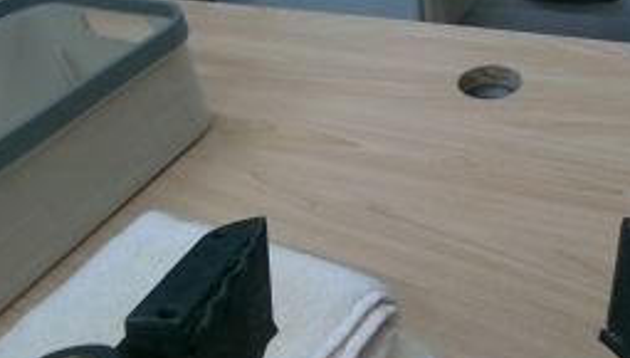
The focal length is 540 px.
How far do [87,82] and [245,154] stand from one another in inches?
4.37

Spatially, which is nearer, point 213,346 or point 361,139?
point 213,346

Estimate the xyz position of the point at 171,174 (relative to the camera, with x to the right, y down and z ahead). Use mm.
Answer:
(-99, -3, 398)

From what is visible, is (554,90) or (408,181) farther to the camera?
(554,90)

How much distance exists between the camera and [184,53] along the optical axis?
383 millimetres

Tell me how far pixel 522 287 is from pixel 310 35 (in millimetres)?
346

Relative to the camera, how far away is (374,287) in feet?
0.695

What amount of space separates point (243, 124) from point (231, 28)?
0.608 feet

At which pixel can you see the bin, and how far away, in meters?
(23, 196), 0.316 meters

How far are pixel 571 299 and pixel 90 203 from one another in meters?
0.288

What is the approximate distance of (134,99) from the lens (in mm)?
360

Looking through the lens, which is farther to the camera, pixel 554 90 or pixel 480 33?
pixel 480 33

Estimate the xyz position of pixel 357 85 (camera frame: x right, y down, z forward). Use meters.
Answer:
(0.035, -0.075, 0.439)

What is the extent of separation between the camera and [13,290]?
1.075 feet

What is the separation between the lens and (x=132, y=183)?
379 millimetres

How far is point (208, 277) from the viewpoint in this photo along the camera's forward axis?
7.9 cm

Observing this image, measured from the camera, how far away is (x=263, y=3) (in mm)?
1756

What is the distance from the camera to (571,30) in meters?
1.553
